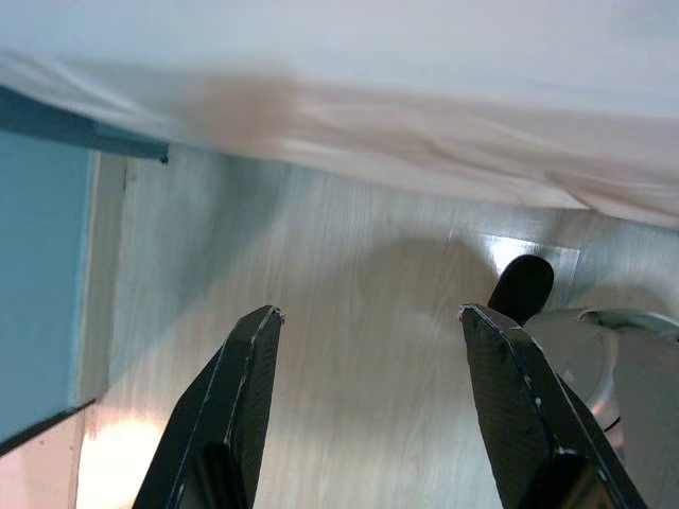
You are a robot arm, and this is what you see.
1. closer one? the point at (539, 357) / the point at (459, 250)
The point at (539, 357) is the nearer one.
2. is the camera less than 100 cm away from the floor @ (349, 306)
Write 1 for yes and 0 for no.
1
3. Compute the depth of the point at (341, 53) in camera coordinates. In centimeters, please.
Its depth is about 20.2 cm.
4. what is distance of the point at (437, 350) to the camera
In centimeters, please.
The depth is 63.2 cm.
